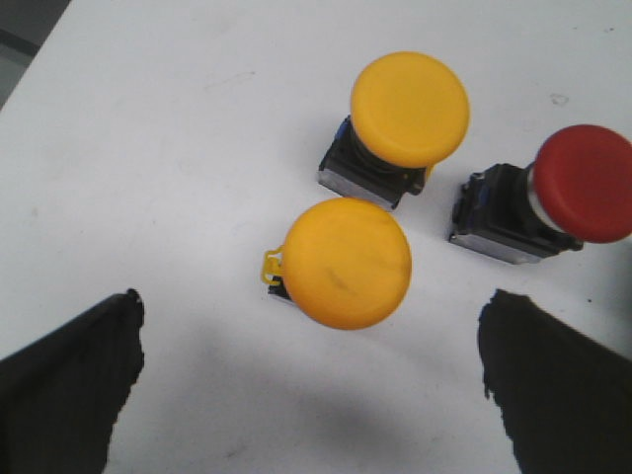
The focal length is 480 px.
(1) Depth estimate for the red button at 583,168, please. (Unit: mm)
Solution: 153
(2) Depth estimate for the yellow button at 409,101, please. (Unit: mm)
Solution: 151
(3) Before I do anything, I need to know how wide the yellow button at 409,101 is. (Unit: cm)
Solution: 3.7
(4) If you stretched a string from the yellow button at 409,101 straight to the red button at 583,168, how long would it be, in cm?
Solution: 5.9
